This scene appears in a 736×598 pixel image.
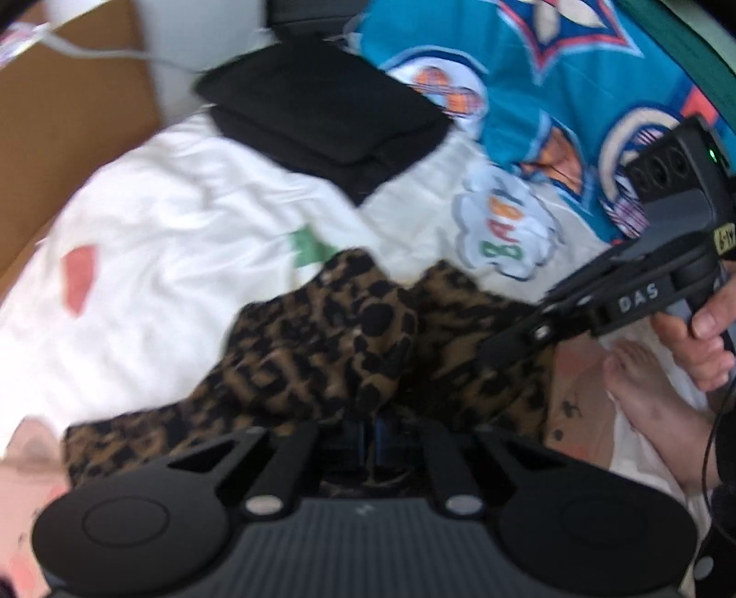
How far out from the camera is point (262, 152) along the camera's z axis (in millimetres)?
298

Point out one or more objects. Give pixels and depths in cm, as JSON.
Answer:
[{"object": "cream bedsheet", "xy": [152, 239], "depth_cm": 24.1}, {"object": "turquoise patterned blanket", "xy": [566, 92], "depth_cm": 27.3}]

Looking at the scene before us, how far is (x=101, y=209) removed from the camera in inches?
9.58

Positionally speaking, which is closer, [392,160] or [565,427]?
[565,427]

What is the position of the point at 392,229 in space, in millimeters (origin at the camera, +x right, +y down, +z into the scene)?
(22, -80, 280)

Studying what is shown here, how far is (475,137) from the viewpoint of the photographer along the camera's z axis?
350 mm

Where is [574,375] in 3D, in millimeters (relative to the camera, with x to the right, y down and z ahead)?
(166, 40, 232)

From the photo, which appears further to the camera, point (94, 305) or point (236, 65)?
point (236, 65)

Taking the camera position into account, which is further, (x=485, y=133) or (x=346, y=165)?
(x=485, y=133)

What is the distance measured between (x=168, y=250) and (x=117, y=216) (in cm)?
8.4

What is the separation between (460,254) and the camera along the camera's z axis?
0.916 ft

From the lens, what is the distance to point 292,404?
0.18 m

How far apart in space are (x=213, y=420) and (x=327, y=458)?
0.12m

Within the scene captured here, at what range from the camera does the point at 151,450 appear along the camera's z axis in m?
0.17

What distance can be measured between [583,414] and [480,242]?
17.2 centimetres

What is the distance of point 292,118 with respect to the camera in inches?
11.62

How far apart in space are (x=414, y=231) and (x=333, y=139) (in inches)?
4.68

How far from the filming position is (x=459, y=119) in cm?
35.4
